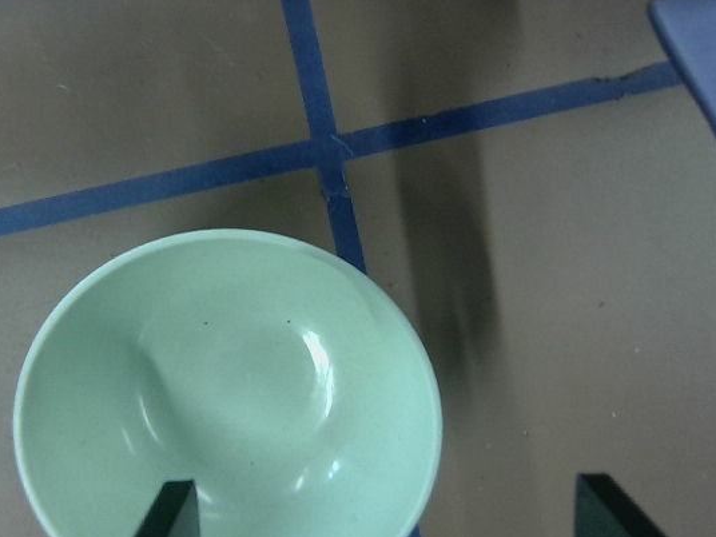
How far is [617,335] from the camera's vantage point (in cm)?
25.8

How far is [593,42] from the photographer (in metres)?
0.23

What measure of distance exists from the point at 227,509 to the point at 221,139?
14.2 centimetres

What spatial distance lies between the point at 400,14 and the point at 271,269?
0.10m

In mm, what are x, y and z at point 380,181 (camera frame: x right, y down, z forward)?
(8, -33, 237)

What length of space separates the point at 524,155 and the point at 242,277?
116 millimetres

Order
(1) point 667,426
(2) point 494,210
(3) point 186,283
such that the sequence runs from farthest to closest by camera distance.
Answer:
(1) point 667,426
(2) point 494,210
(3) point 186,283

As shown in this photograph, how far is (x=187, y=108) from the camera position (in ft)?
0.74

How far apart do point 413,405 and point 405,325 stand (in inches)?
1.27

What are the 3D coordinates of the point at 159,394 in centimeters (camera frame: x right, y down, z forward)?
(-7.7, 4.9, 24.0)

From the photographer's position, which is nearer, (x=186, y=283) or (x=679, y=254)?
(x=186, y=283)

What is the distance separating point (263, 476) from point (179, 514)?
12.3 centimetres

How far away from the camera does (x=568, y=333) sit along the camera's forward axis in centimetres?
25.6

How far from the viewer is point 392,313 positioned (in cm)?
19.0

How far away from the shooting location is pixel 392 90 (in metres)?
0.23

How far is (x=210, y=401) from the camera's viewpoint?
24.2 cm

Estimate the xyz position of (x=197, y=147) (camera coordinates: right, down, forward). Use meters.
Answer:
(-0.060, -0.045, 0.229)

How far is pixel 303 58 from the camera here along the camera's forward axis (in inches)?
8.91

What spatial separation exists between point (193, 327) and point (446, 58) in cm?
13.9

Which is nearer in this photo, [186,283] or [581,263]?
[186,283]

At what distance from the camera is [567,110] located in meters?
0.24

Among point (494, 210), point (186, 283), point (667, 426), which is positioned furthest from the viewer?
point (667, 426)

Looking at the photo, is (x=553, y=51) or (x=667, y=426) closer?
(x=553, y=51)
